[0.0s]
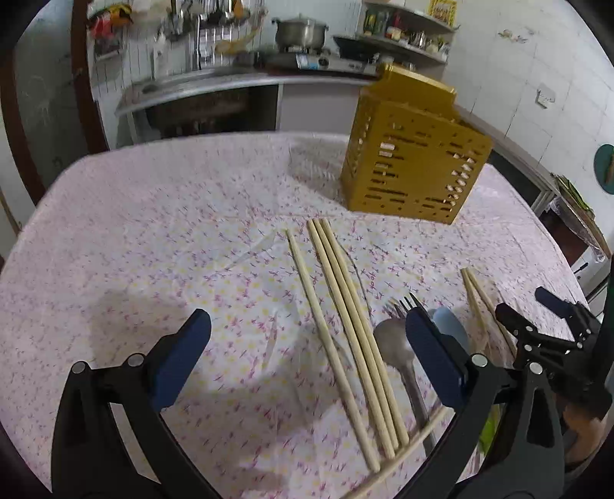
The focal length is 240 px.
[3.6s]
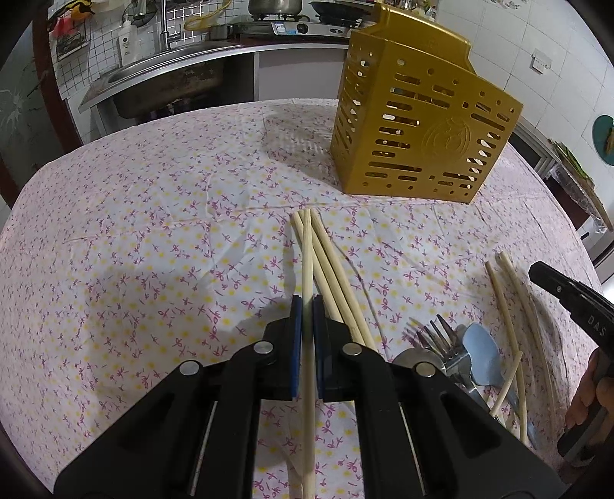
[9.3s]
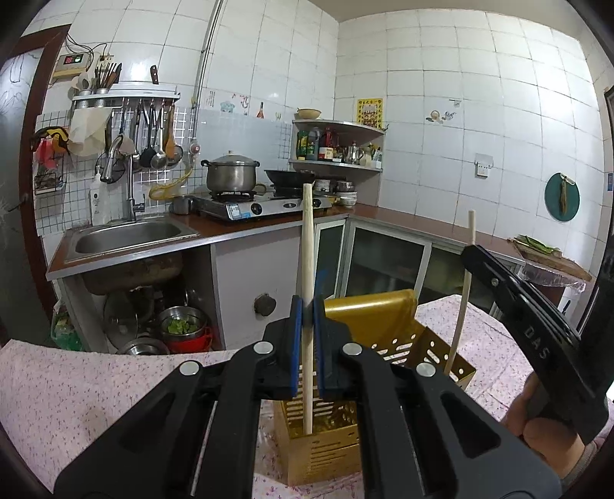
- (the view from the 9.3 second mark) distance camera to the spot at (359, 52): 65 inches.
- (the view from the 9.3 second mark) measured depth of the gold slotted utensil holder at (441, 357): 7 inches.
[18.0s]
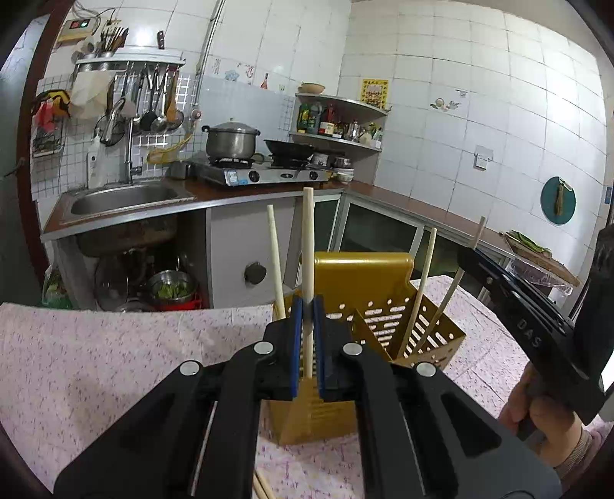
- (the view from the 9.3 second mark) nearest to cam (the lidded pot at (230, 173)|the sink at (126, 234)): The sink.
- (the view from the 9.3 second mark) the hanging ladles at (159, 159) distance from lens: 36 inches.
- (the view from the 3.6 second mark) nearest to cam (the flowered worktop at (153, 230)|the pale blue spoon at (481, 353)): The pale blue spoon.
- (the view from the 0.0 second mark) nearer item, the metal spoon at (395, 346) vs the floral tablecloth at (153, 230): The metal spoon.
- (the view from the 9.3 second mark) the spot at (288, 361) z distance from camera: 3 inches.
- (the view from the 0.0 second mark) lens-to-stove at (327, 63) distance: 34 inches.
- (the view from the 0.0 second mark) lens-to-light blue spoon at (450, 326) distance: 7 inches.
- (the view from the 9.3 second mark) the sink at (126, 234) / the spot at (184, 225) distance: 10 inches.
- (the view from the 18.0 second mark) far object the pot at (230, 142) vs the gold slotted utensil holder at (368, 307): The pot.
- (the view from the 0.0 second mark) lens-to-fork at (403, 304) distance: 7 inches.
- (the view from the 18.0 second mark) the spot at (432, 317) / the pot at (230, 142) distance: 41 inches.
